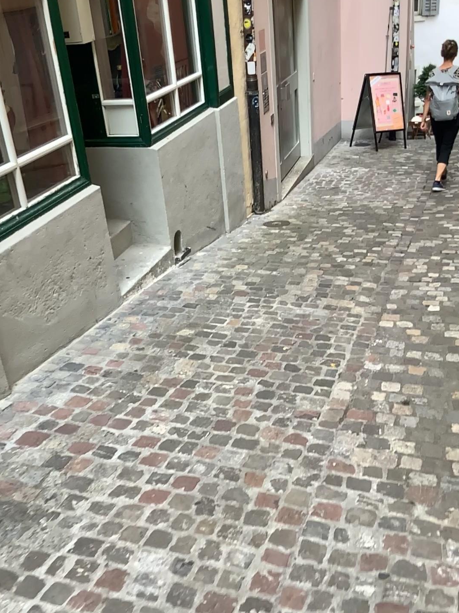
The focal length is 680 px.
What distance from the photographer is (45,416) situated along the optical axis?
9.78 ft

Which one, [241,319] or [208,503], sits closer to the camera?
[208,503]

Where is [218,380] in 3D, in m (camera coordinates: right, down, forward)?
(-0.05, 0.36, 3.27)

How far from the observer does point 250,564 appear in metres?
2.10

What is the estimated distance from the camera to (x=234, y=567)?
6.84 feet

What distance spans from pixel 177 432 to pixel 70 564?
836mm

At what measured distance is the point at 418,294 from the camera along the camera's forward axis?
431 cm

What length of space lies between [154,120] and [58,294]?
189cm

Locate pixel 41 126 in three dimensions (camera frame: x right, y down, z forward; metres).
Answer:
(-0.99, -0.95, 3.67)

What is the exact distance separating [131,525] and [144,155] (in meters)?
3.13

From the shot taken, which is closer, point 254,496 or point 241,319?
point 254,496

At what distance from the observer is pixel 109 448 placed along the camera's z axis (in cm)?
273

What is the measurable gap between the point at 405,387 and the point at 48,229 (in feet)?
6.33

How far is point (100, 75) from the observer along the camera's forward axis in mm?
4652

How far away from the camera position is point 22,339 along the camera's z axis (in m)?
3.29

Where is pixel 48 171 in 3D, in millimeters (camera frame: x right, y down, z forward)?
(-987, -732, 3775)

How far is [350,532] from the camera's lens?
7.27ft

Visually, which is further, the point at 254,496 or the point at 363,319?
the point at 363,319

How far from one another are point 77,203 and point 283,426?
1.77 m

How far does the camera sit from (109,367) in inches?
135

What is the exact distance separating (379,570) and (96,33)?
12.5 ft
